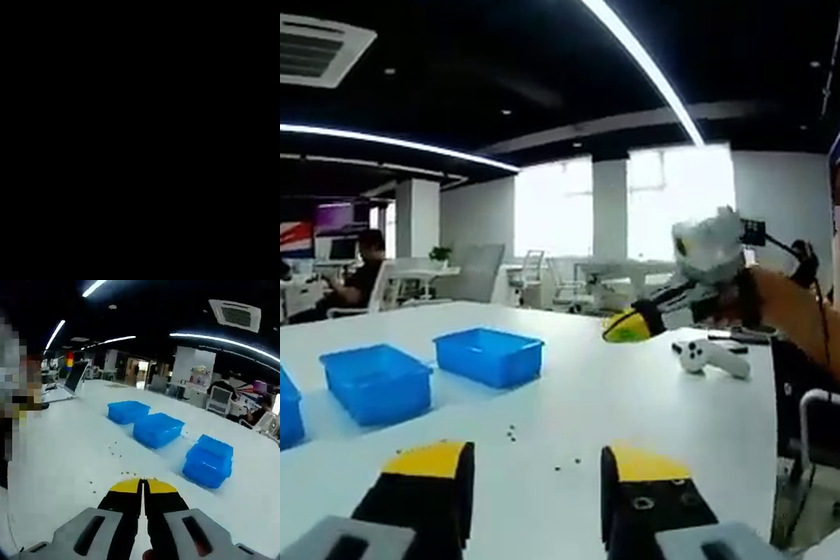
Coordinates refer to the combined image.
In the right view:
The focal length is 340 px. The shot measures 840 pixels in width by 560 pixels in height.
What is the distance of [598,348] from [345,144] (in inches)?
183.52

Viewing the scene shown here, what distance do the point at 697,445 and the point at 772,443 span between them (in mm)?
97

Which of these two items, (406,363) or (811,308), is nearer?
(811,308)

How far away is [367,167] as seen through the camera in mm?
4525

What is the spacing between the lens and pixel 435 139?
4132 millimetres

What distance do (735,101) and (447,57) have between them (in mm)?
3113

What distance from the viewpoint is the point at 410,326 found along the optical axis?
0.91 meters

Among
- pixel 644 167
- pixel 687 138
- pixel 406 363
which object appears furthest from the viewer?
pixel 644 167

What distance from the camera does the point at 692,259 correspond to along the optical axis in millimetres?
354

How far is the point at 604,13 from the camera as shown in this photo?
1688 millimetres

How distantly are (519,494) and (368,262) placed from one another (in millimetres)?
2256

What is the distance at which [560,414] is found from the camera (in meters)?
0.41

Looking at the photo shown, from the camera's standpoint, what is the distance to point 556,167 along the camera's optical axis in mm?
5127

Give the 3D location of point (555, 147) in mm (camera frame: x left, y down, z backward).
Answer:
(44, -1988, -4812)

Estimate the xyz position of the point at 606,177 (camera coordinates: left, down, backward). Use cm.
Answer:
(-70.7, -152.1, -486.9)

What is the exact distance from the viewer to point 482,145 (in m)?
4.64

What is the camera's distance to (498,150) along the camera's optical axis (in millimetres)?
4677

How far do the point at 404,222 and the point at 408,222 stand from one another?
8.3 cm

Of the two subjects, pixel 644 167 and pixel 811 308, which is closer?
pixel 811 308

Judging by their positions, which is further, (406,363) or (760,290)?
(406,363)

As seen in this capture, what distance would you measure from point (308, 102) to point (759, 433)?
3914 mm

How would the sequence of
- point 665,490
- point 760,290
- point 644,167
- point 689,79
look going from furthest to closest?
point 644,167
point 689,79
point 760,290
point 665,490

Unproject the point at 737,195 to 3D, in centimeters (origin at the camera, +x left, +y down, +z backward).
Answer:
(-241.3, -115.0, -403.8)
